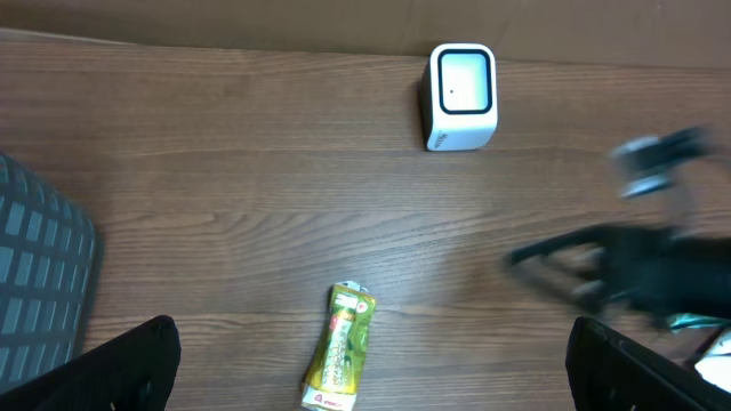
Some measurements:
[INFO] range to pixel (137, 65): 51.9 centimeters
[INFO] range to pixel (177, 101): 51.0 centimeters
[INFO] range to pixel (152, 122): 49.6 centimeters
[INFO] range to pixel (422, 210): 50.4 centimeters
[INFO] range to pixel (42, 255): 31.9 centimeters
[INFO] range to pixel (704, 47): 58.7 centimeters
